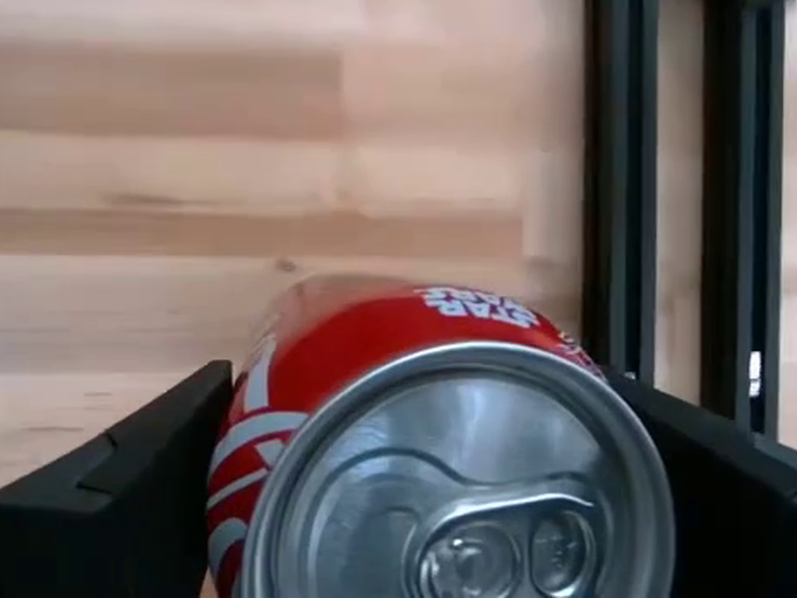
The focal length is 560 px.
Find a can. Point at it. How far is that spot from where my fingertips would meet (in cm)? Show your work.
Where the fingertips would meet: at (423, 384), depth ~ 10.9 cm
Can: at (436, 466), depth ~ 7.2 cm
Forward = object depth - fingertip depth = 7.2 - 10.9 = -3.7 cm
Right of the fingertips ~ -0.2 cm
Down from the fingertips ~ 0.4 cm
Total distance = sqrt(forward**2 + right**2 + down**2) = sqrt((-3.7)**2 + (-0.2)**2 + 0.4**2) = 3.7 cm
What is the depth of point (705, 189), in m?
0.237
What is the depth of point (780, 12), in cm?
22.4
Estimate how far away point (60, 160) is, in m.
0.207
